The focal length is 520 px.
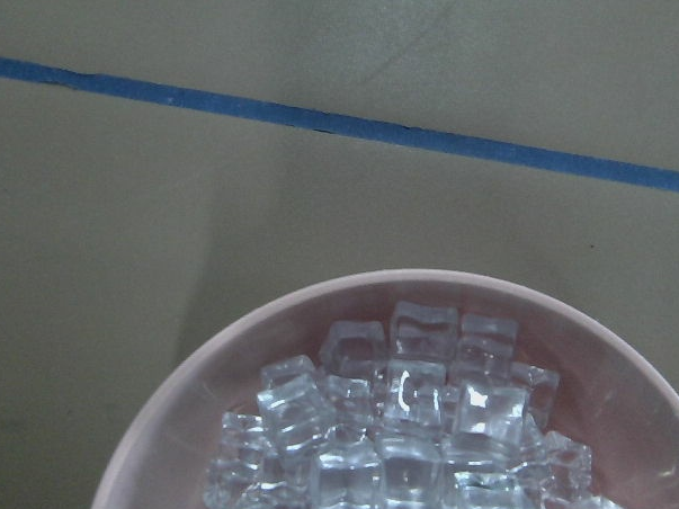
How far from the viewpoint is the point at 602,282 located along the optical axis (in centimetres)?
25.6

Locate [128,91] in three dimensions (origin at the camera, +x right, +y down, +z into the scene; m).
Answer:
(-0.105, -0.081, 0.262)

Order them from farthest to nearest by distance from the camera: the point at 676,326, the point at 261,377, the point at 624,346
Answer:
1. the point at 676,326
2. the point at 261,377
3. the point at 624,346

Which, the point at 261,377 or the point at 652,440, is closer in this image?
the point at 652,440

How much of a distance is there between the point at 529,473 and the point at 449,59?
7.61 inches

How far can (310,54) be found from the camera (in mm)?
261

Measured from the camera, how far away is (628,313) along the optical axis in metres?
0.255

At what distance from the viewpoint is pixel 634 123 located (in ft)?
0.845

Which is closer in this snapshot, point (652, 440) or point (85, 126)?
point (652, 440)

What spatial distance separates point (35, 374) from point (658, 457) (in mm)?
271

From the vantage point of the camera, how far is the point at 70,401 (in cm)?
25.8

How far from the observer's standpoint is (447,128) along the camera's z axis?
0.259 m

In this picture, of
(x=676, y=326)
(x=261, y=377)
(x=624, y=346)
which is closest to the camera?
(x=624, y=346)

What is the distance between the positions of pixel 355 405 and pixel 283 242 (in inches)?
3.61

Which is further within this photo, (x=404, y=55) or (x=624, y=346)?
(x=404, y=55)

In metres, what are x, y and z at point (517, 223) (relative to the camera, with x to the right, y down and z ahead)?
(0.088, -0.015, 0.257)

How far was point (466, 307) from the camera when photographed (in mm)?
188

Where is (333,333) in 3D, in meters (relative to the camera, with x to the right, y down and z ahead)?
(-0.002, 0.032, 0.211)

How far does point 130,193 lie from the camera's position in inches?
10.25

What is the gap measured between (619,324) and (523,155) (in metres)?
0.096

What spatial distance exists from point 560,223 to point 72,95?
252mm

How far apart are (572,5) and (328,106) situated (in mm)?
134

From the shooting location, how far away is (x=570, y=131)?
0.258 m
